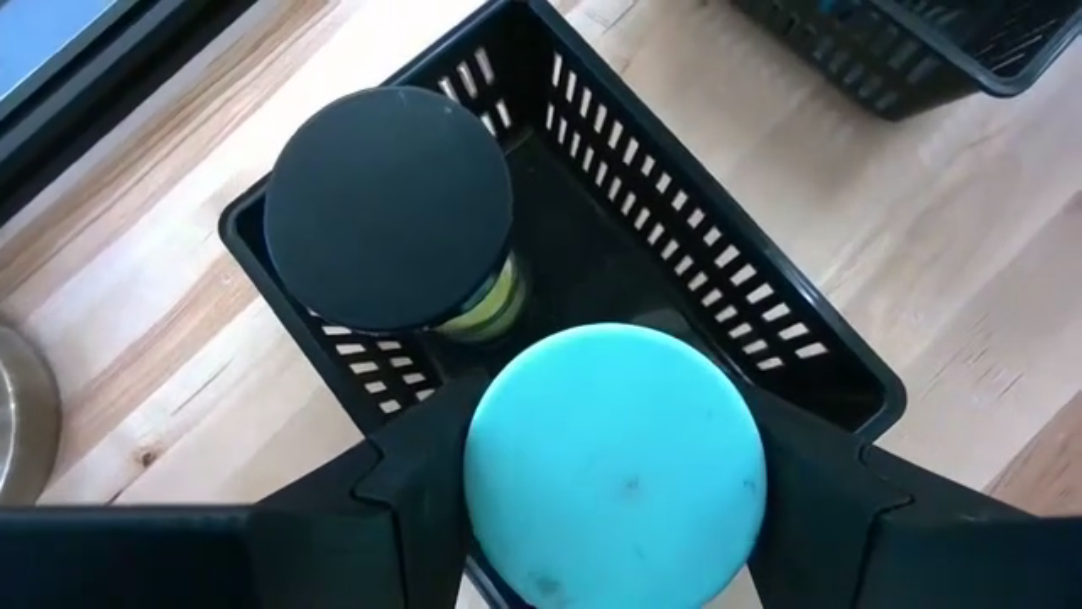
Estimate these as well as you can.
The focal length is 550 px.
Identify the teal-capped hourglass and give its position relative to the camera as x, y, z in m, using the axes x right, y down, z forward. (0.009, 0.015, 0.077)
